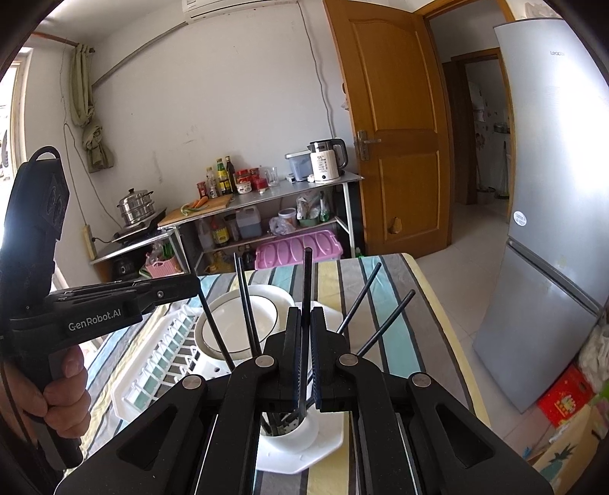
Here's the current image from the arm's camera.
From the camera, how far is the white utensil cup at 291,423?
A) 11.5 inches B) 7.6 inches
B) 7.6 inches
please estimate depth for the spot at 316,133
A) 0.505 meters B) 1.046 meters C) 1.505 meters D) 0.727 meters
C) 1.505 meters
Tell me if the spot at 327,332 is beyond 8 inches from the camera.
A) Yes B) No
B) No
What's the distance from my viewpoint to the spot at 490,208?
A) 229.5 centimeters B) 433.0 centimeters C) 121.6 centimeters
A) 229.5 centimeters
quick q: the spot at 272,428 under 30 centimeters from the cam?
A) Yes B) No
A) Yes
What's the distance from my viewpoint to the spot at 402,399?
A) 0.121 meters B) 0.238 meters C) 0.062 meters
C) 0.062 meters
